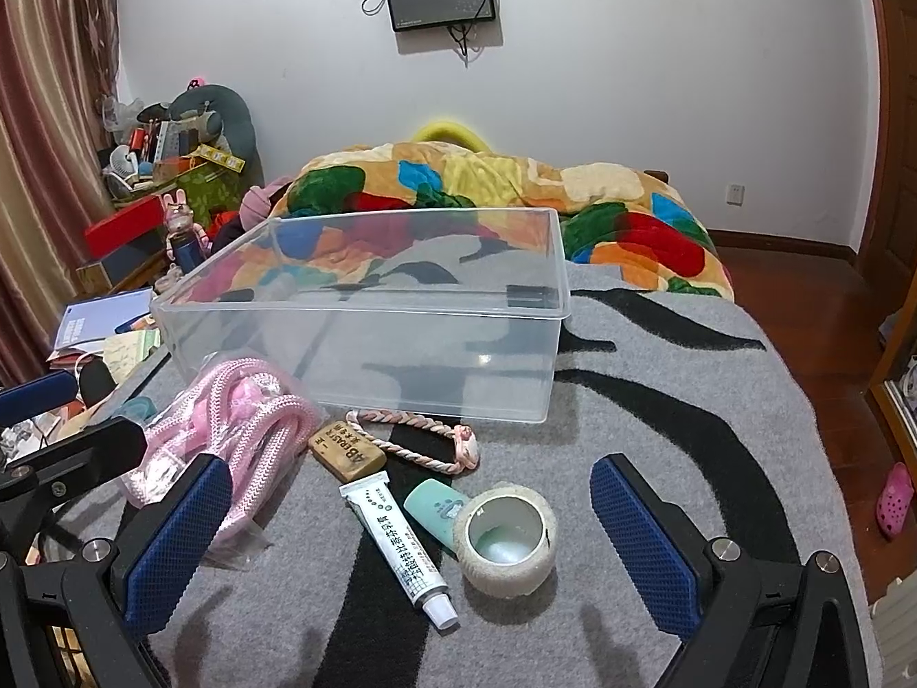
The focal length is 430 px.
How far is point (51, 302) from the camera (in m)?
1.310
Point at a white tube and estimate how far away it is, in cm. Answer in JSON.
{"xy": [398, 544], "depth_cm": 16.1}
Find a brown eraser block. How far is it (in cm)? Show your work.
Location: (345, 450)
Endpoints: (329, 471), (361, 437)
Size in pixels = sqrt((361 - 329)^2 + (471 - 437)^2) = 47 px
Real size ≈ 2.5 cm
Distance from the camera = focal length * real size / size in pixels = 430 * 2.5 / 47 = 22.9 cm
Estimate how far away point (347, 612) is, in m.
0.148
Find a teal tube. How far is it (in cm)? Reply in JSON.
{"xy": [435, 506], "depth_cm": 17.6}
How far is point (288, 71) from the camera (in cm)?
155.3
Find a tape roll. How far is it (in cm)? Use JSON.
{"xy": [509, 536], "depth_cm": 14.7}
